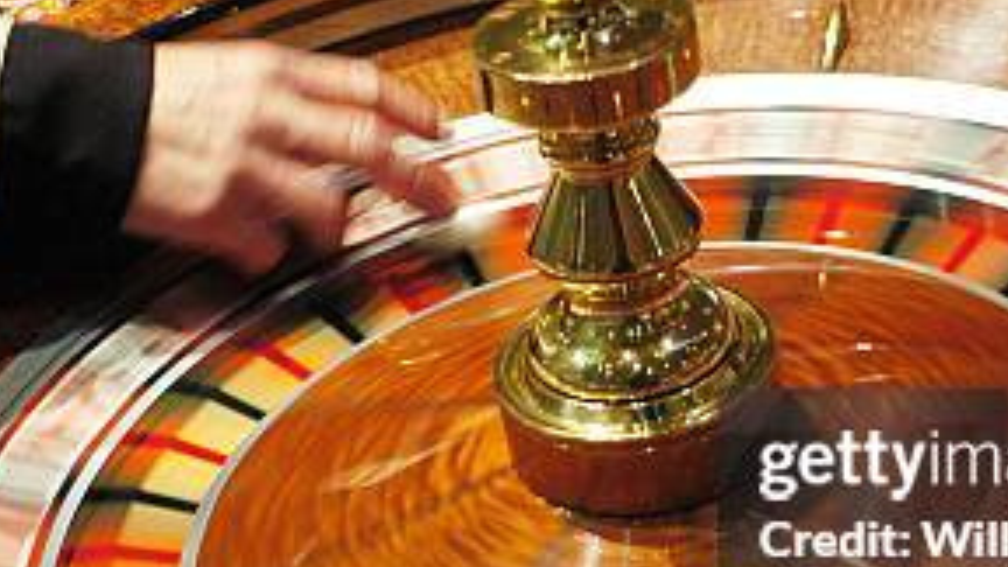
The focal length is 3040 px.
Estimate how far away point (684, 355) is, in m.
1.116
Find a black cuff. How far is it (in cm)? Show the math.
Position in the image: (68, 134)
Edges: (50, 229), (85, 40)
Span in the image = √((85 - 50)² + (229 - 40)²) = 192 px
True span ≈ 8.1 cm
Distance from the camera = focal length × true span / span in the image = 3040 × 8.1 / 192 = 128.2 cm
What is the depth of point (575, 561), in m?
1.096
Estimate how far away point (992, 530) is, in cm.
106.7
